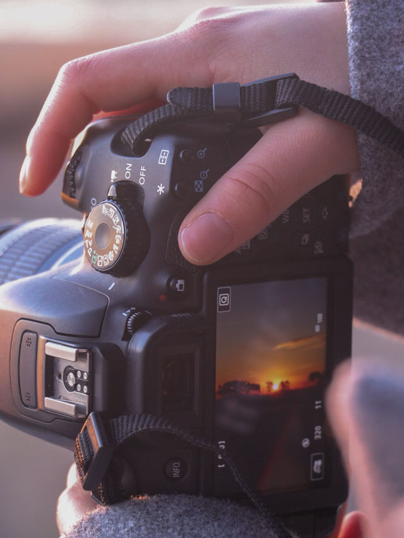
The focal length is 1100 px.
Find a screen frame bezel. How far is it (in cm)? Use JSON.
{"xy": [332, 360], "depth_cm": 33.2}
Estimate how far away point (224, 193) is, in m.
0.293
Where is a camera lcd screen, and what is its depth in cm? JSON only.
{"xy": [271, 385], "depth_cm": 32.3}
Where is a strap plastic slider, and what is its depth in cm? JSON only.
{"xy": [98, 453], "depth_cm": 29.4}
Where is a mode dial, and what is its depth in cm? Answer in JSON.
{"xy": [116, 237], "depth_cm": 30.6}
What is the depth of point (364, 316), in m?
0.409
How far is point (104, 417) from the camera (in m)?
0.301
